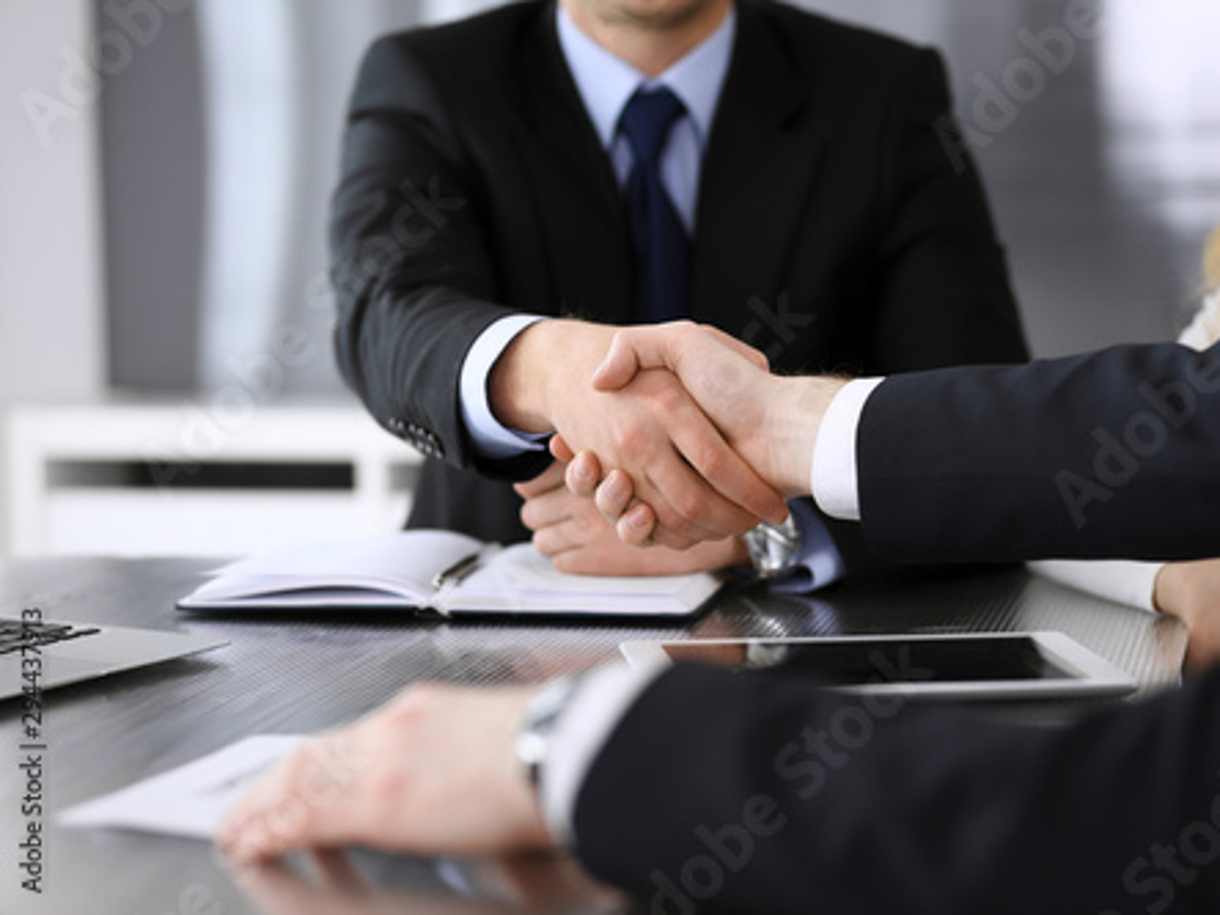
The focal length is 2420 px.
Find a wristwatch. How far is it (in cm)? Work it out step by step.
Location: (542, 724)
Edge pixels: (526, 776), (561, 677)
Size in pixels = √((561 − 526)² + (776 − 677)²) = 105 px
Physical size ≈ 3.8 cm
Distance = focal length × physical size ÷ size in pixels = 2420 × 3.8 ÷ 105 = 87.6 cm
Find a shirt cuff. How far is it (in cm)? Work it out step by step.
Location: (583, 740)
Edge pixels: (545, 820), (619, 669)
Size in pixels = √((619 − 545)² + (820 − 669)²) = 168 px
Physical size ≈ 5.9 cm
Distance = focal length × physical size ÷ size in pixels = 2420 × 5.9 ÷ 168 = 85.0 cm
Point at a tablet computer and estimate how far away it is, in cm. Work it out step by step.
Location: (908, 660)
Edge pixels: (622, 649), (1133, 682)
Size in pixels = √((1133 − 622)² + (682 − 649)²) = 512 px
Physical size ≈ 23.9 cm
Distance = focal length × physical size ÷ size in pixels = 2420 × 23.9 ÷ 512 = 113.0 cm
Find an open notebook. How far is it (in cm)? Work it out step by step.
Location: (435, 581)
Edge pixels: (177, 603), (715, 586)
Size in pixels = √((715 − 177)² + (603 − 586)²) = 538 px
Physical size ≈ 29.4 cm
Distance = focal length × physical size ÷ size in pixels = 2420 × 29.4 ÷ 538 = 132.2 cm
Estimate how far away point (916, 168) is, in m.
1.81
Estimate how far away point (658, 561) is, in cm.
140.2
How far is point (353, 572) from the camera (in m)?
1.31
